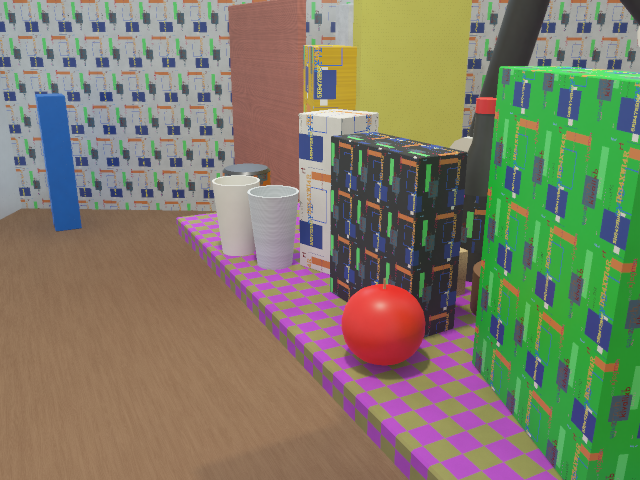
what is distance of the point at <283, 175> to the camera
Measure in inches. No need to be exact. 107
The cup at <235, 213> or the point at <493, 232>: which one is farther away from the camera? cup at <235, 213>
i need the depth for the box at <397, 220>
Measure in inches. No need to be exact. 24
